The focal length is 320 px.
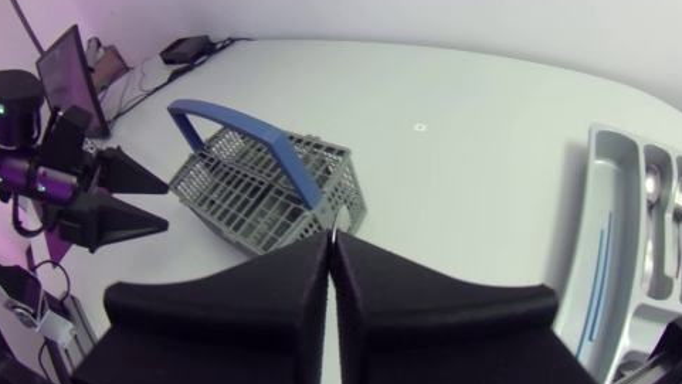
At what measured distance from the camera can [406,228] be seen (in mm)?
410

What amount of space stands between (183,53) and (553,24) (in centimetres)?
111.6

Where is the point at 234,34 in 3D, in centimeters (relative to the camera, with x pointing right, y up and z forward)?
(-37.5, 54.3, 98.8)

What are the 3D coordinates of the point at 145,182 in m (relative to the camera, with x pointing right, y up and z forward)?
(-0.223, 0.006, 0.321)

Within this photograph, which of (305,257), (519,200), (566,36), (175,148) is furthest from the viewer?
(175,148)

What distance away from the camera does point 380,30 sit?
707 millimetres

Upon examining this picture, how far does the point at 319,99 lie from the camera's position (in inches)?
25.05

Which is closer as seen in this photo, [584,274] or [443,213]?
[584,274]

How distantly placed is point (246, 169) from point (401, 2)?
51.9 cm

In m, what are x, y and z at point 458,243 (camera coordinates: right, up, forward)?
(0.144, -0.065, 0.377)

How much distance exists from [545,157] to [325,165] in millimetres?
326

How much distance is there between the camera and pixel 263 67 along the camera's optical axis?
0.81 metres

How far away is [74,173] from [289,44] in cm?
75.5

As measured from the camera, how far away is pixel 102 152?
29.5 centimetres

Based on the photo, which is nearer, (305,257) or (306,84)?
(305,257)

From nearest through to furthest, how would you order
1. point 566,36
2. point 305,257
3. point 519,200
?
point 305,257 < point 519,200 < point 566,36

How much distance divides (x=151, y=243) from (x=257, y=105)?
0.38 m

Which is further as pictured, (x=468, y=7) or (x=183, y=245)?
(x=468, y=7)

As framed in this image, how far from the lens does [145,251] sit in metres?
0.50

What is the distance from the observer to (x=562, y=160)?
1.297 ft

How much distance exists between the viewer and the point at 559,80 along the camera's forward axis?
1.617 ft

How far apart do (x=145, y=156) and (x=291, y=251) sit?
2.581 feet

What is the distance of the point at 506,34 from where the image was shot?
54.5cm
